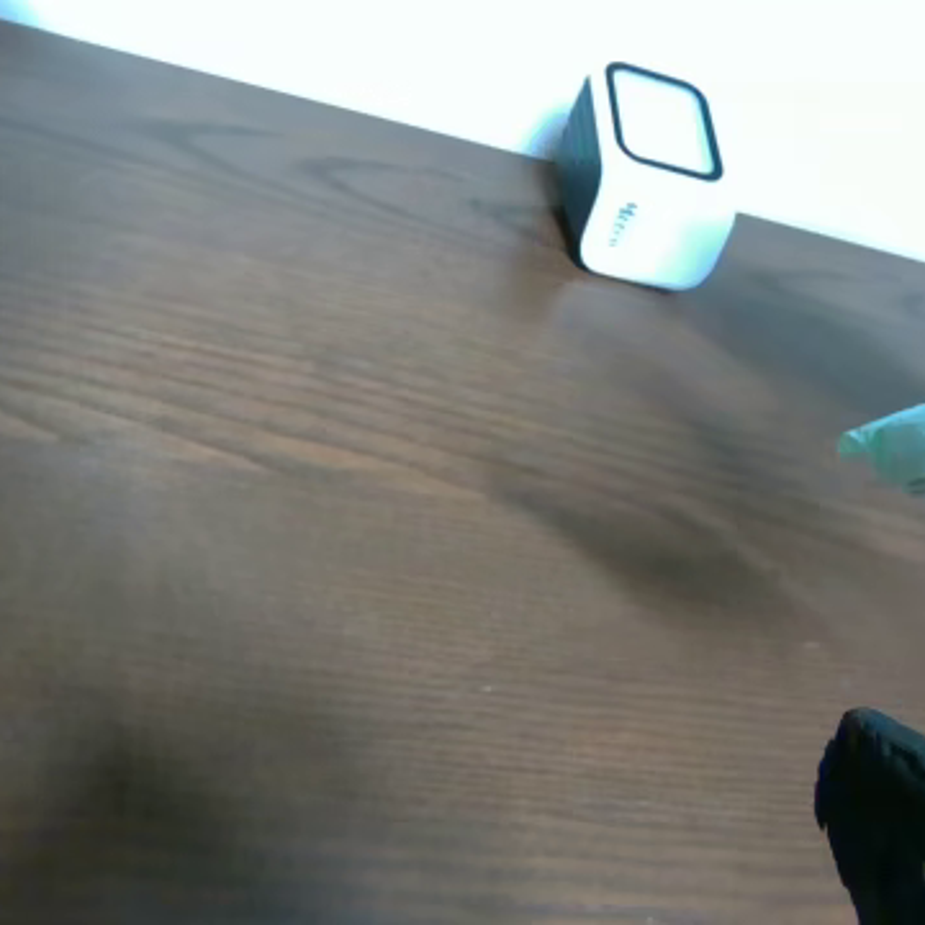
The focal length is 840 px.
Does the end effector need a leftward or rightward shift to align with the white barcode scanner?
Right.

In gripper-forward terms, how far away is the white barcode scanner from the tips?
420 millimetres.

